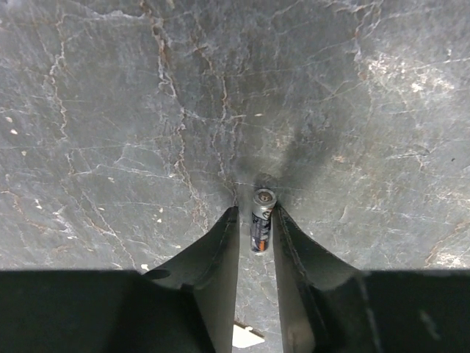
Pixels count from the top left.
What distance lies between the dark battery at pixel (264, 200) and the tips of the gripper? That's about 1.0 cm.
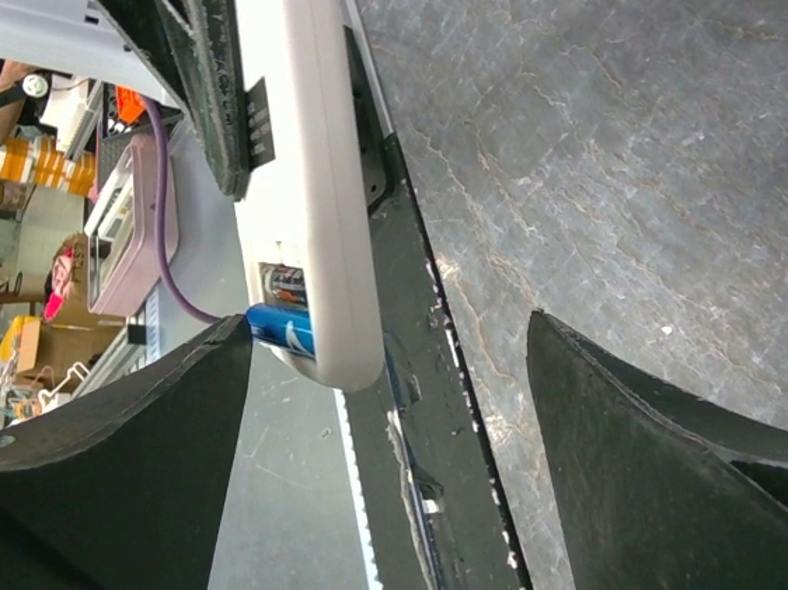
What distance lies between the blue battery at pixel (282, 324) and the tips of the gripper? That's about 2.5 cm.
